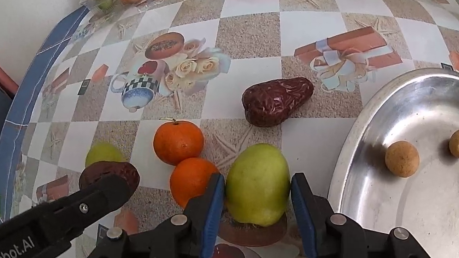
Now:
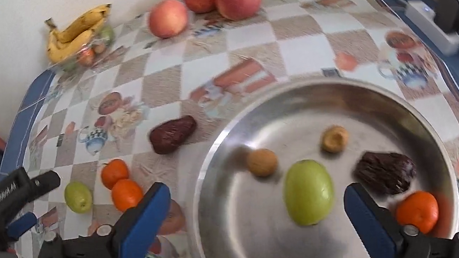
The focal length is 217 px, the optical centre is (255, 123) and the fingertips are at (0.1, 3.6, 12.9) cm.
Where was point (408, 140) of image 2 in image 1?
out of view
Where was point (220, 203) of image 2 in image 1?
[351, 200]
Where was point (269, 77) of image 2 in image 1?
[394, 56]
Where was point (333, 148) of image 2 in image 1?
out of view
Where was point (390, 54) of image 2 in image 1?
out of view
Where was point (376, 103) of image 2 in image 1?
out of view
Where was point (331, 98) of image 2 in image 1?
out of view
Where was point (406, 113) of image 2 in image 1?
out of view
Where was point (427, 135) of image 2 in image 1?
out of view
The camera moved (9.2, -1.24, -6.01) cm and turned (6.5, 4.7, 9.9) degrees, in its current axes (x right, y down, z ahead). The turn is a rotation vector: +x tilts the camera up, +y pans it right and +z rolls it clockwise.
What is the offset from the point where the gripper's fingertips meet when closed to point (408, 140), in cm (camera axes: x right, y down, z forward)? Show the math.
Match in image 1: out of view, so can't triangulate
Estimated depth ≈ 17.4 cm
Right of the camera ≈ 15.0 cm
Down from the camera ≈ 1.7 cm
From the fingertips = (right, down, depth) - fingertips = (15.0, 1.7, 17.4) - (0.1, 3.6, 12.9) = (14.9, -1.9, 4.5) cm
Between the fingers? no
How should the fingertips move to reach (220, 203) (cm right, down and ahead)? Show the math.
Match in image 1: (351, 200)
Lens distortion: too large to triangulate
Estimated depth ≈ 17.9 cm
Right of the camera ≈ -3.1 cm
Down from the camera ≈ 7.0 cm
From the fingertips = (right, down, depth) - fingertips = (-3.1, 7.0, 17.9) - (0.1, 3.6, 12.9) = (-3.2, 3.4, 5.0) cm
Between the fingers? no
